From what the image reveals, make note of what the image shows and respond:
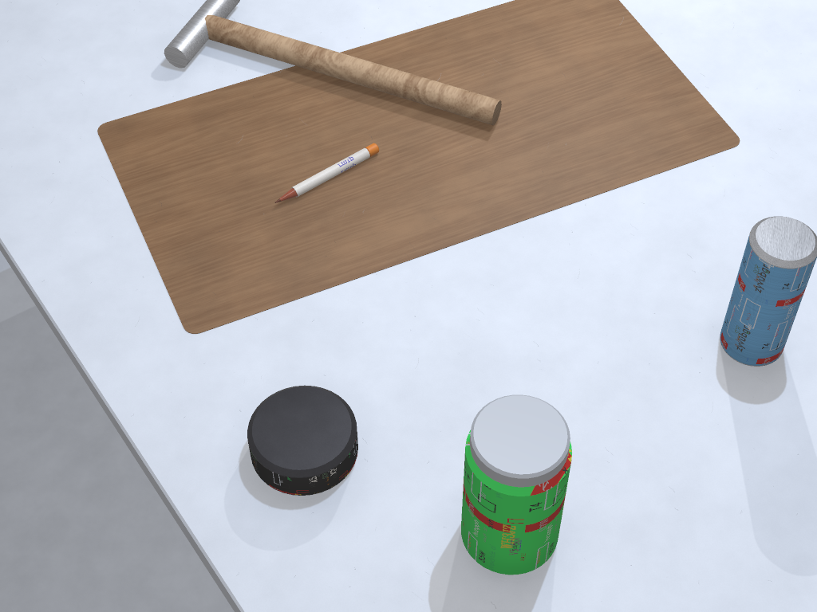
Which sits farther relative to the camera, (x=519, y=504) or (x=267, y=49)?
(x=267, y=49)

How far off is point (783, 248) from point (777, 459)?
17.0 centimetres

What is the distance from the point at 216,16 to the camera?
53.07 inches

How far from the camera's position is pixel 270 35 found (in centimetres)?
132.6

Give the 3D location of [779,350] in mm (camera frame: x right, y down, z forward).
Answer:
(304, 36, 1084)

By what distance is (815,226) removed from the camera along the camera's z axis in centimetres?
119.6

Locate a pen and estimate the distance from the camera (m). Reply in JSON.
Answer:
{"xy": [330, 172], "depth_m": 1.228}

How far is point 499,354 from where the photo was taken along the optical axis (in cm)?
110.8

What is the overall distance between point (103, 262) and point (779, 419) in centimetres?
59.4

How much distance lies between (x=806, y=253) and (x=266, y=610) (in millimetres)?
483

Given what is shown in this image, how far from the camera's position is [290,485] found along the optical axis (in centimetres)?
100.8

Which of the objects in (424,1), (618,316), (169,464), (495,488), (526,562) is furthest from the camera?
(424,1)

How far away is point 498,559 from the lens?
0.96m

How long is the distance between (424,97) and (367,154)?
3.47 inches

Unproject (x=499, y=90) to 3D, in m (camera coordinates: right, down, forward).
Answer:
(0.091, -0.214, 1.311)

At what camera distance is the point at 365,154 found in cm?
124.4

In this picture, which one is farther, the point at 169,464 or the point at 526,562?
the point at 169,464

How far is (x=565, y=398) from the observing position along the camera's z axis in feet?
3.54
